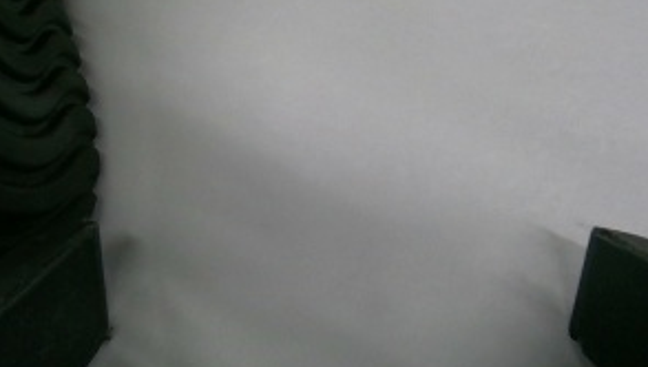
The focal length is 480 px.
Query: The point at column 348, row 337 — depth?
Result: 10.1cm.
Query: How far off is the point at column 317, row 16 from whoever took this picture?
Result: 14.3cm.
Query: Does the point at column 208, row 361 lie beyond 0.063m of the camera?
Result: Yes.
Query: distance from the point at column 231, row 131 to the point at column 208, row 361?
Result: 5.7cm.
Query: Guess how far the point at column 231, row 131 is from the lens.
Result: 12.3cm.
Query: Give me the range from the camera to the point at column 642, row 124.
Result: 13.1cm.
